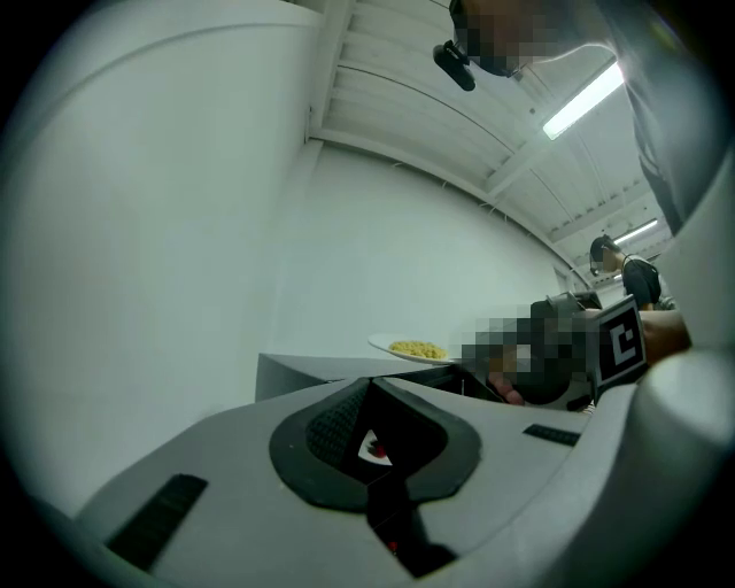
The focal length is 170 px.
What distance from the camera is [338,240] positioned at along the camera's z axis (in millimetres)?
1085

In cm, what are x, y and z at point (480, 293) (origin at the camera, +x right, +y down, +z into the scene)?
(98.5, -1.2, 136.9)

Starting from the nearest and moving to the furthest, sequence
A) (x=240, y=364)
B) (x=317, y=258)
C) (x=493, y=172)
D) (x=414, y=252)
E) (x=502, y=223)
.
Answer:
(x=240, y=364) → (x=317, y=258) → (x=414, y=252) → (x=493, y=172) → (x=502, y=223)

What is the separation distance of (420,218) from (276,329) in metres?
1.342

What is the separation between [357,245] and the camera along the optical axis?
111.8 centimetres

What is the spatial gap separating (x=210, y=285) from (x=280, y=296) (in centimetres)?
44.3

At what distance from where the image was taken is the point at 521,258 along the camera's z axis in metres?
1.774

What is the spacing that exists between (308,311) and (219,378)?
1.739 ft

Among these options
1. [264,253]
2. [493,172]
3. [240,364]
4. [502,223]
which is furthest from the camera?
[502,223]

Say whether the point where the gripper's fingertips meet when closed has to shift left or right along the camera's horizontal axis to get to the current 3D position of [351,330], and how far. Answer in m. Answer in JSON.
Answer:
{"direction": "left", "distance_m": 0.100}

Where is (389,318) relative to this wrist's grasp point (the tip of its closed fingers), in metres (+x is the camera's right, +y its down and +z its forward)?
(0.126, 0.095, 0.950)

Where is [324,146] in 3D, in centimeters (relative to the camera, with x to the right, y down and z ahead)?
(-40.0, -136.0, 127.9)

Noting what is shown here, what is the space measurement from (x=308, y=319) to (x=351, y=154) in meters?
1.505

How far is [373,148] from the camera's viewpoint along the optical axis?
4.218ft

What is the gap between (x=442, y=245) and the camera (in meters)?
1.358

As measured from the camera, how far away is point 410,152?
1327mm

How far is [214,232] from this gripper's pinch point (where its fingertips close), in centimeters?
63.4

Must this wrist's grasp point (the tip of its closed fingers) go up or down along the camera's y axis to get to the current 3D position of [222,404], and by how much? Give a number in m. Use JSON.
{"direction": "down", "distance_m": 0.359}

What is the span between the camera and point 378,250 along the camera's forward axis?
1156mm

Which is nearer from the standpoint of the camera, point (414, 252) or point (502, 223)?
point (414, 252)

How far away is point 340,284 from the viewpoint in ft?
3.340

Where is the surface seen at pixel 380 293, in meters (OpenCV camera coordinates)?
(0.078, -0.008, 1.081)

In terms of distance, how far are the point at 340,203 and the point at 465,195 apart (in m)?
1.519

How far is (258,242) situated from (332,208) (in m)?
0.573

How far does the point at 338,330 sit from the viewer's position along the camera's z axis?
0.948 m

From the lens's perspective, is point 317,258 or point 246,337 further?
point 317,258
